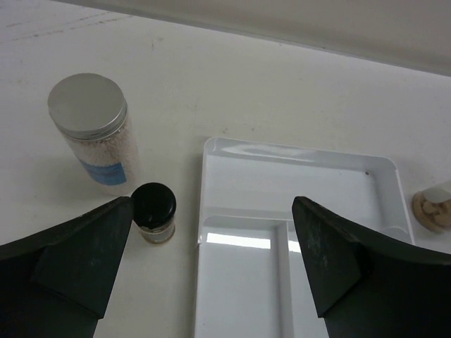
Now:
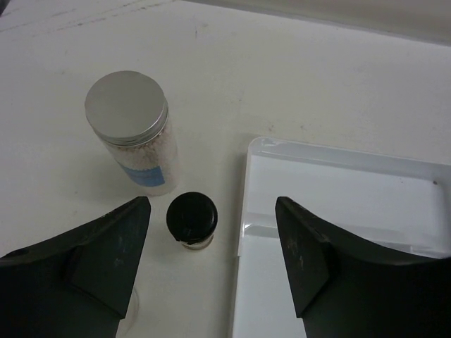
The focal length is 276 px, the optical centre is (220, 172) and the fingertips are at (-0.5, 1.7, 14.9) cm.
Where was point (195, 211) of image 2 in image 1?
[155, 200]
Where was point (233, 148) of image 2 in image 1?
[190, 149]
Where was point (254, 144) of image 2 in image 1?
[209, 144]
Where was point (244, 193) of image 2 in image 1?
[201, 190]
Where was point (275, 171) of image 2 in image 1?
[230, 169]
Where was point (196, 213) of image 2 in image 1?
[156, 201]
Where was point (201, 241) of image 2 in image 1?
[161, 226]
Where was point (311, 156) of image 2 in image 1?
[262, 154]
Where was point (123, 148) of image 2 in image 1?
[86, 142]
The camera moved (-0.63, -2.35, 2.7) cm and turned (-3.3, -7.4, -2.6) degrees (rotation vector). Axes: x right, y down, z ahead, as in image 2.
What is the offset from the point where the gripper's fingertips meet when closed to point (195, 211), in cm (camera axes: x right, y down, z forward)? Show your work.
Match in image 1: (155, 200)
Lens distortion: small
With the camera's turn undone = (155, 200) rotated by (3.3, 7.4, 2.6) degrees = (191, 181)
Parallax in y = 181 - 211 = -30 px
Pixels from centre = 181 - 172 = 9 px
Depth = (focal length * move down - pixels from centre * move ahead) / parallax = (276 * (-2.35) - 9 * 2.7) / (-30) = (-648.6 - 24.3) / (-30) = -672.9 / (-30) = 22.4 cm
Right of the camera = (x - centre x) * depth / focal length = (195 - 220) * 22.4 / 276 = -2.0 cm
Down from the camera = (y - centre y) * depth / focal length = (211 - 172) * 22.4 / 276 = 3.2 cm
From the fingertips = (right, down, depth) - fingertips = (-2.0, 3.2, 22.4) - (-0.5, 1.7, 14.9) = (-1.5, 1.5, 7.5) cm
Between the fingers? no
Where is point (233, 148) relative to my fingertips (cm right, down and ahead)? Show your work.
Match in image 1: (190, 149)
Lens distortion: small
With the camera's turn undone = (190, 149) rotated by (3.3, 7.4, 2.6) degrees = (227, 133)
Parallax in y = 133 - 148 = -15 px
Pixels from centre = 133 - 172 = -39 px
Depth = (focal length * move down - pixels from centre * move ahead) / parallax = (276 * (-2.35) - (-39) * 2.7) / (-15) = (-648.6 - (-105.3)) / (-15) = -543.3 / (-15) = 36.2 cm
Right of the camera = (x - centre x) * depth / focal length = (233 - 220) * 36.2 / 276 = 1.7 cm
Down from the camera = (y - centre y) * depth / focal length = (148 - 172) * 36.2 / 276 = -3.1 cm
From the fingertips = (right, down, depth) - fingertips = (1.7, -3.1, 36.2) - (-0.5, 1.7, 14.9) = (2.2, -4.8, 21.3) cm
Between the fingers? no
